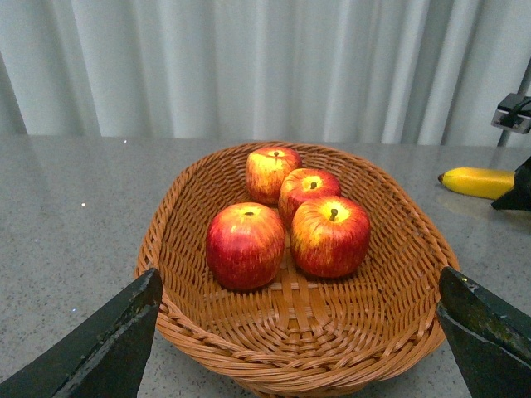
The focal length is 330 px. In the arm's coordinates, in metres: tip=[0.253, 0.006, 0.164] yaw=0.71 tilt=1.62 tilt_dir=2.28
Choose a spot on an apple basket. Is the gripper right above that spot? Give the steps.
Apple basket: at (298, 366)
Going straight down, the gripper lands: below the image
Error right in the image ≈ 0.010 m
Error up in the image ≈ 0.028 m
Image right, in the arm's axes = (cos(yaw), sin(yaw)) = (cos(0.71), sin(0.71)) = (0.758, 0.652)
Image up, in the arm's axes = (-sin(yaw), cos(yaw)) = (-0.652, 0.758)
Move = error right × image right + error up × image up = 0.010 × (0.758, 0.652) + 0.028 × (-0.652, 0.758) = (-0.011, 0.028) m
New position = tip + move = (0.253, 0.006) + (-0.011, 0.028) = (0.242, 0.034) m
Distance to move = √((-0.011)² + 0.028²) = 0.030 m
Lined up (within 0.02 m)? 0.030 ≥ 0.02, so no
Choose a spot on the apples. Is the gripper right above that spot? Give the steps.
Apples: at (329, 235)
Going straight down, the gripper lands: below the image
Error right in the image ≈ 0.047 m
Error up in the image ≈ 0.145 m
Image right, in the arm's axes = (cos(yaw), sin(yaw)) = (cos(0.71), sin(0.71)) = (0.758, 0.652)
Image up, in the arm's axes = (-sin(yaw), cos(yaw)) = (-0.652, 0.758)
Move = error right × image right + error up × image up = 0.047 × (0.758, 0.652) + 0.145 × (-0.652, 0.758) = (-0.059, 0.141) m
New position = tip + move = (0.253, 0.006) + (-0.059, 0.141) = (0.194, 0.147) m
Distance to move = √((-0.059)² + 0.141²) = 0.153 m
Lined up (within 0.02 m)? 0.153 ≥ 0.02, so no
